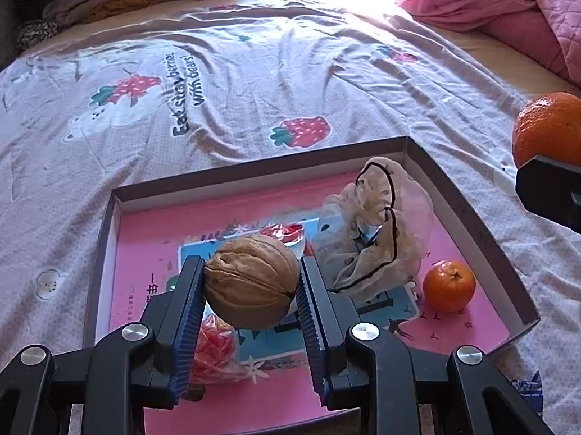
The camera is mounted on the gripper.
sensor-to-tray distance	22cm
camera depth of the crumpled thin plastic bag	23cm
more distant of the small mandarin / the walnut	The small mandarin
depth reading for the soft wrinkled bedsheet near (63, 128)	44cm
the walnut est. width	3cm
